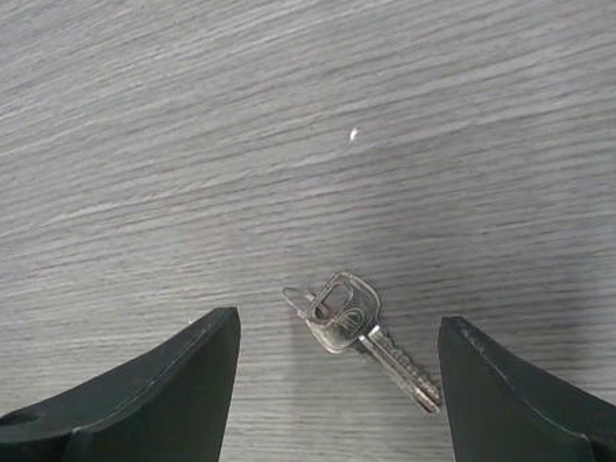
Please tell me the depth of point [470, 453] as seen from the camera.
11.0 cm.

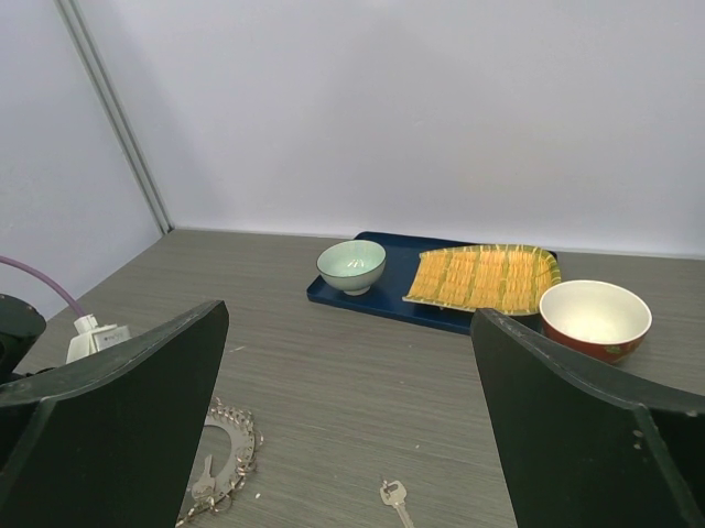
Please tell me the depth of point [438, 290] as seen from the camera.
64.2 cm.

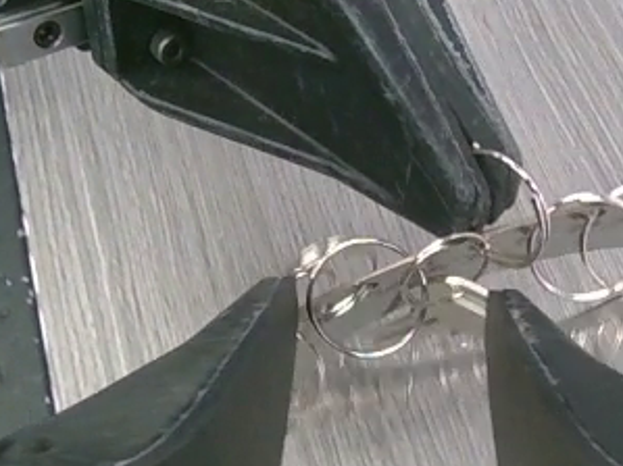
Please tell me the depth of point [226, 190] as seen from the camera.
38.7 cm.

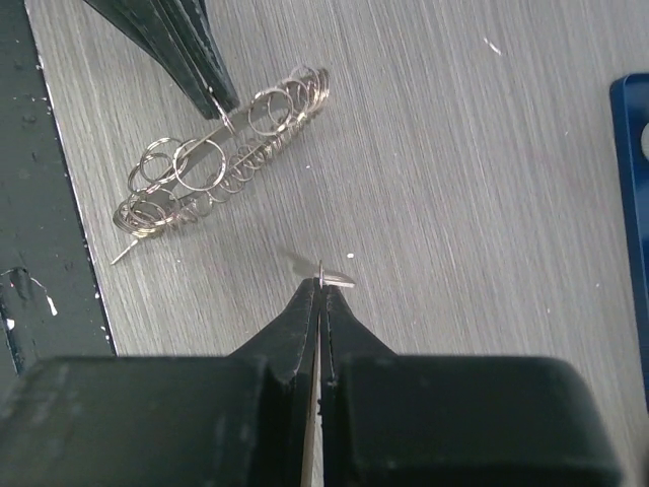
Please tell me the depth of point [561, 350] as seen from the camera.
37.9 cm.

